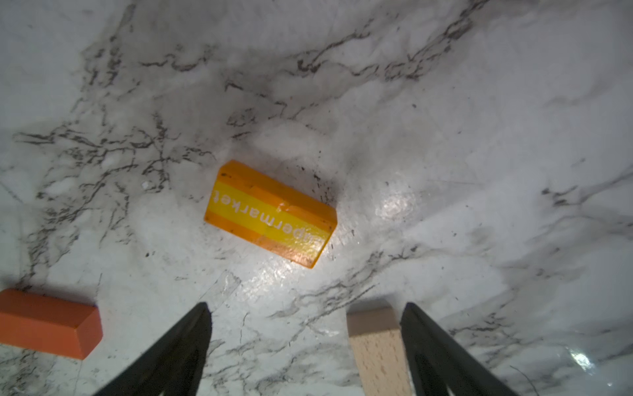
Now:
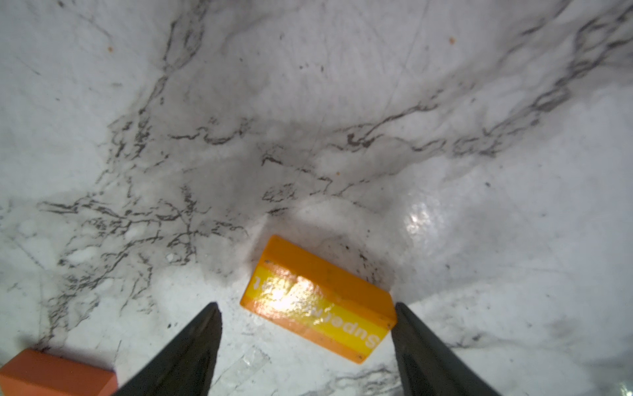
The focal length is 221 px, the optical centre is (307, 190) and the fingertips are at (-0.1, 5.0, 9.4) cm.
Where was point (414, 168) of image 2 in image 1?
[354, 91]
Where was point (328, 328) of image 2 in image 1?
[281, 235]
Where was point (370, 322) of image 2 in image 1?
[314, 226]
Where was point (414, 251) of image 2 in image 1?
[358, 169]
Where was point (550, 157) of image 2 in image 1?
[461, 80]
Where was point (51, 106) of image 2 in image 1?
[24, 33]
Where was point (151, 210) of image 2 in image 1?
[126, 137]
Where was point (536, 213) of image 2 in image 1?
[453, 131]
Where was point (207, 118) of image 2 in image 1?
[174, 46]
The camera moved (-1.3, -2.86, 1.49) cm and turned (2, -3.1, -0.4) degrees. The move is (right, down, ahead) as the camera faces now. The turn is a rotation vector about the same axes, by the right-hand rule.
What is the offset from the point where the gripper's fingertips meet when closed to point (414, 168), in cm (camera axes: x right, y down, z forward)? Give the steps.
In image 1: (354, 91)
Lens distortion: small, but non-square pixels can throw off triangulation
Depth ≈ 8.0 cm
Right of the camera = (x - centre x) · depth / focal length = (414 - 307) · 8.0 / 221 = 3.9 cm
Down from the camera = (y - centre y) · depth / focal length = (168 - 190) · 8.0 / 221 = -0.8 cm
Offset = (right, down, depth) - fingertips = (3.9, -0.8, 8.0) - (-0.1, 5.0, 9.4) = (4.0, -5.8, -1.4) cm
Between the fingers? no
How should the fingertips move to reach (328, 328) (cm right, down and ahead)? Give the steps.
In image 1: (281, 235)
Lens distortion: small
With the camera's turn undone = (281, 235) rotated by (-2, 3.1, 0.4) degrees = (293, 243)
Shift in y = 243 - 328 = -85 px
Pixels from centre = 243 - 190 = 53 px
Depth = (focal length · move down - pixels from centre · move ahead) / shift = (221 · (-2.86) - 53 · 1.49) / (-85) = (-632.06 - 78.97) / (-85) = -711.03 / (-85) = 8.4 cm
Right of the camera ≈ 0.8 cm
Down from the camera ≈ 4.9 cm
Offset = (right, down, depth) - fingertips = (0.8, 4.9, 8.4) - (-0.1, 5.0, 9.4) = (0.9, -0.1, -1.0) cm
Between the fingers? yes
